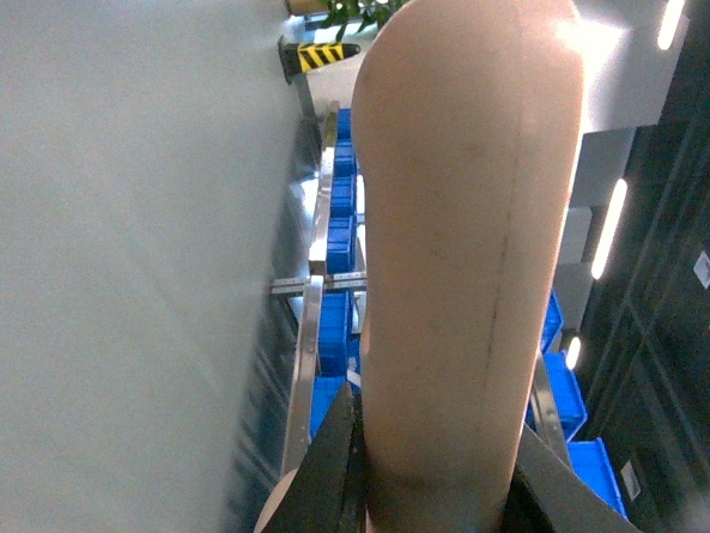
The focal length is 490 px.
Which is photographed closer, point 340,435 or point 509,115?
point 509,115

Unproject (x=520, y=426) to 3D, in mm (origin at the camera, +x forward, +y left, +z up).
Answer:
(70, -25, -24)

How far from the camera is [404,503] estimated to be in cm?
7.4

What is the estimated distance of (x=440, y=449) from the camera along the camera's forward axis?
0.068 m

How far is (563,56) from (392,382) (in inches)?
1.84

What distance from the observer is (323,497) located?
6.6 cm

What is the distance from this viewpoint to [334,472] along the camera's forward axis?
2.74 inches

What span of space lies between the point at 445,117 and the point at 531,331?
30mm

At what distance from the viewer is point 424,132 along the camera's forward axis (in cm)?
5.8

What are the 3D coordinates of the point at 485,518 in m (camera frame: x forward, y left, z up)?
(0.073, -0.020, -0.039)

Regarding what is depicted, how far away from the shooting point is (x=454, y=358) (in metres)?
0.063

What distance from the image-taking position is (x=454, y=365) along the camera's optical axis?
0.063 m

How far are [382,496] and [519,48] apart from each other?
0.068 meters

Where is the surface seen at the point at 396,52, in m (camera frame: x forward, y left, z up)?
(0.057, -0.005, 0.025)

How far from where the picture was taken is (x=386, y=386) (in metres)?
0.069

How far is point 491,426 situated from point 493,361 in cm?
1.1

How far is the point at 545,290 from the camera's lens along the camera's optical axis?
0.210 feet

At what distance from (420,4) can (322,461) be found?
0.212ft

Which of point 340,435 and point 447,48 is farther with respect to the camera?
point 340,435

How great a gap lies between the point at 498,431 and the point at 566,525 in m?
0.014
